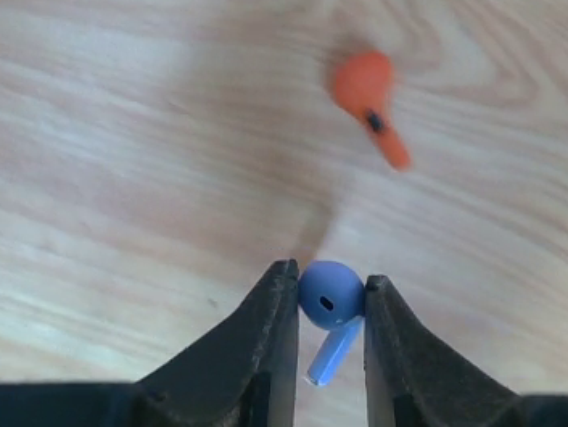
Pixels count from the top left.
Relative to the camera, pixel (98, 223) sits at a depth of 0.166 m.
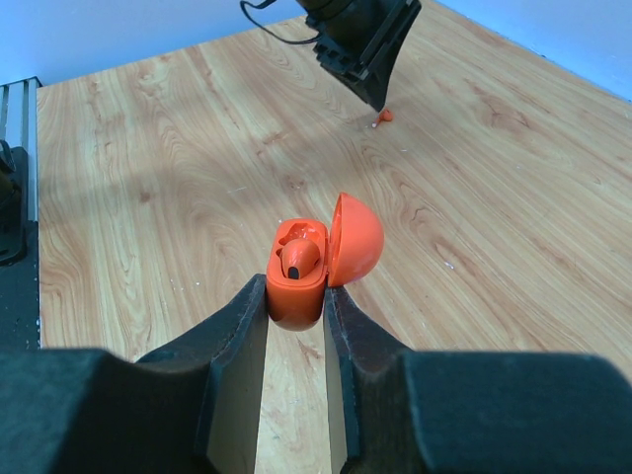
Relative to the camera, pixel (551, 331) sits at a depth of 0.303 m.
